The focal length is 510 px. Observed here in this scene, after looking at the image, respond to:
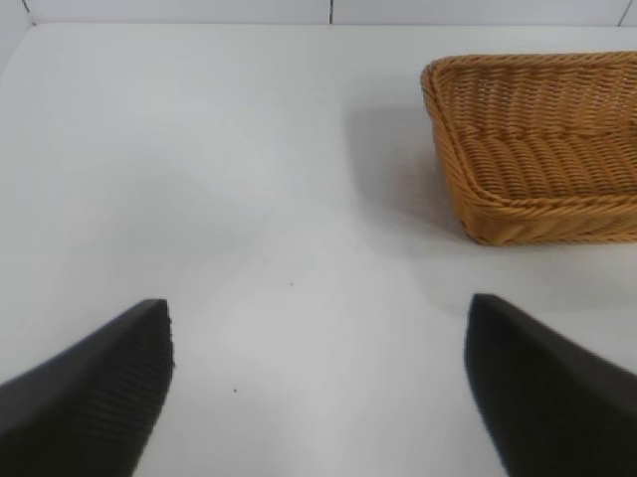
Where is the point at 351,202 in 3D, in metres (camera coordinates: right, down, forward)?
(0.025, -0.022, 0.480)

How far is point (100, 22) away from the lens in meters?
0.658

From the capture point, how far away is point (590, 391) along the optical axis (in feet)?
0.249

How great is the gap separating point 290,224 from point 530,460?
376 millimetres

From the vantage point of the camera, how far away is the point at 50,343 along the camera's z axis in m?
0.379

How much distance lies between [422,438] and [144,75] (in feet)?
1.590

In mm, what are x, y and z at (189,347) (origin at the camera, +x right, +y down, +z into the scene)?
(-100, 90, 381)

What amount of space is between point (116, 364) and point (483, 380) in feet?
0.249

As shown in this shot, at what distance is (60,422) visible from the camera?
0.074m

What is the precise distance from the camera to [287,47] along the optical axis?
63.8cm

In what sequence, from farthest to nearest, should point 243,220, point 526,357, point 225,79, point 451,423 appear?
point 225,79 > point 243,220 > point 451,423 > point 526,357

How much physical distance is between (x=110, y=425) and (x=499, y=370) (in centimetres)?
7.5

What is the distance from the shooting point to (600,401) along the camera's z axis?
0.238 feet

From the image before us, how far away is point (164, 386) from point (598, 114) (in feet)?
1.756

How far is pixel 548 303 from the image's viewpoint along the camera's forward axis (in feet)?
1.363

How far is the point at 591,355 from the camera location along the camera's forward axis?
0.297 feet

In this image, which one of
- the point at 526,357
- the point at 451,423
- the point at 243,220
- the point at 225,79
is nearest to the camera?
the point at 526,357

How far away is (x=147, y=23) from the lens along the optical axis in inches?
26.06

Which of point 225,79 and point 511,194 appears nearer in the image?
point 511,194

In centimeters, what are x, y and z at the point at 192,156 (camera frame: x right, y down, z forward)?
(-13.1, -6.8, 51.0)

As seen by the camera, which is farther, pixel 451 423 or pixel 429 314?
pixel 429 314

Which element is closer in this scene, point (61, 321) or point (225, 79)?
point (61, 321)

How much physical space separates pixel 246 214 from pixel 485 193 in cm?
20.9
